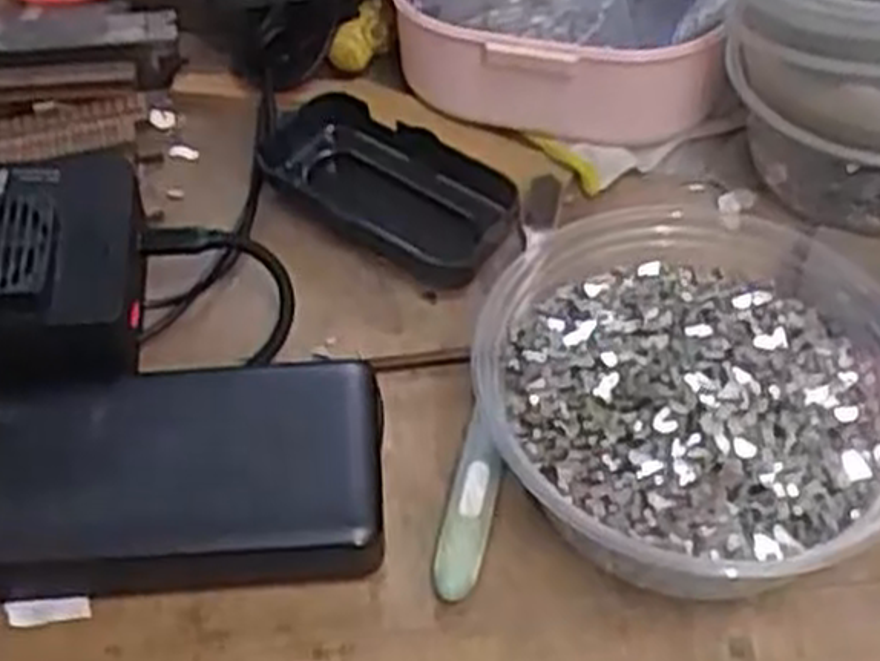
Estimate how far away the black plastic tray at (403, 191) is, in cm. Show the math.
Edges: (278, 121), (497, 248)
Real size ≈ 10.4 cm
Size in pixels = √((497 - 278)² + (248 - 121)²) = 253 px
Focal length ≈ 1220 px
Distance from the camera = focal length · real size / size in pixels = 1220 · 10.4 / 253 = 50.2 cm
